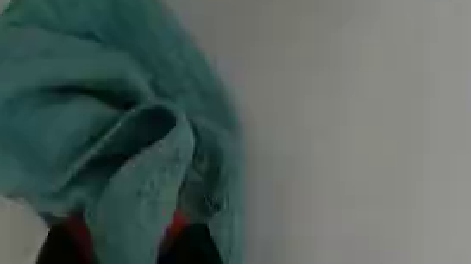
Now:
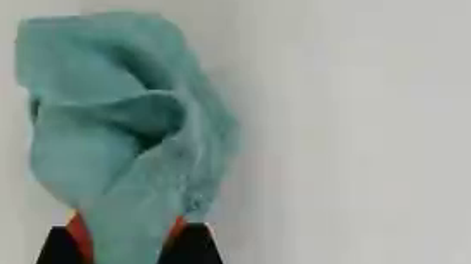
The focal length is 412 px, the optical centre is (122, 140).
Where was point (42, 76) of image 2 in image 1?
moved
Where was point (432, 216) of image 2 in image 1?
out of view
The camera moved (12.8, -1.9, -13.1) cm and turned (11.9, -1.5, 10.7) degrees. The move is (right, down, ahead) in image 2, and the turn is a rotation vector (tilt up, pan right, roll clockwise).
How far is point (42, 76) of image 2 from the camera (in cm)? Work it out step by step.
Same point in image 1: it moved, so can't triangulate
Estimated depth: about 16.0 cm
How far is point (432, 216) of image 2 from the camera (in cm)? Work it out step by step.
Same point in image 1: out of view, so can't triangulate
Estimated depth: about 30.0 cm
